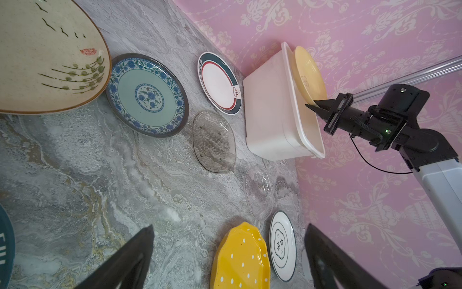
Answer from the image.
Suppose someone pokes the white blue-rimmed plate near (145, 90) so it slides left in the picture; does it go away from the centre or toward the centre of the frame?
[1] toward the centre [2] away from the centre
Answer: 2
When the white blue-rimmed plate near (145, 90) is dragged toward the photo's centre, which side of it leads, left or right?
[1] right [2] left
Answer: 1
